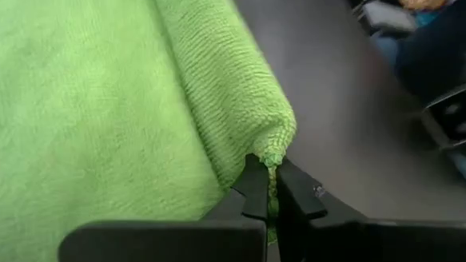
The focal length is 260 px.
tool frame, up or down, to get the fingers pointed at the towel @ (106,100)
Up.
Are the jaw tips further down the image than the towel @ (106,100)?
Yes.
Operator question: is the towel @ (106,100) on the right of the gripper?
No.
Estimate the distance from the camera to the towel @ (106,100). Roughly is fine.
115 mm.
